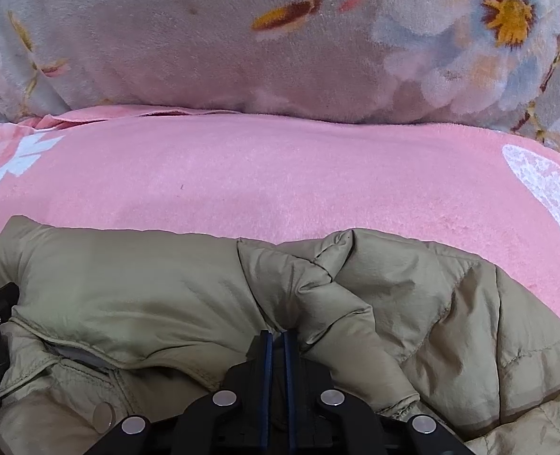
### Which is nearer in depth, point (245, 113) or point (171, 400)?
Point (171, 400)

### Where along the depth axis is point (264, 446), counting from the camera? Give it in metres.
0.05 metres

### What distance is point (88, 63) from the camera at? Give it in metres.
0.22 metres

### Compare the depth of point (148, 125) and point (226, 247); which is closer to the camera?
Point (226, 247)

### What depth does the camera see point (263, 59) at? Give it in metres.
0.22 metres

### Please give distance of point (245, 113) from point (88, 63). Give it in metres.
0.18 metres

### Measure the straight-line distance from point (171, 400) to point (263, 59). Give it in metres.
0.25 metres

